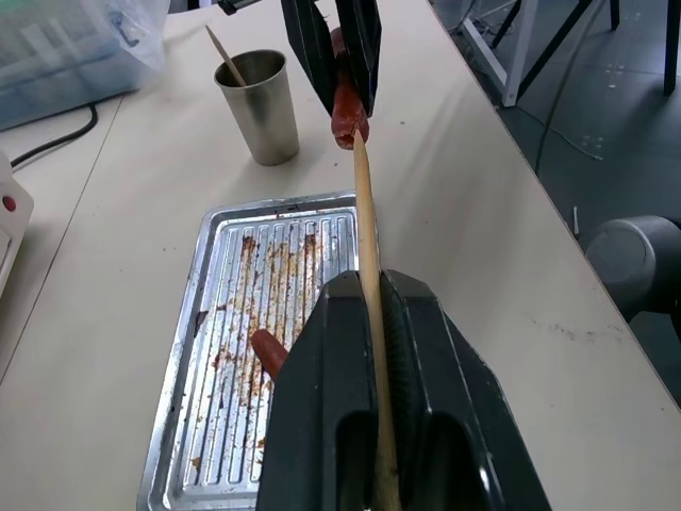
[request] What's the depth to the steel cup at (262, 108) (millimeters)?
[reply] 342
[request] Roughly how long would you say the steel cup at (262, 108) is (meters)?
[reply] 0.097
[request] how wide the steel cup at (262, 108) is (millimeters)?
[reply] 50
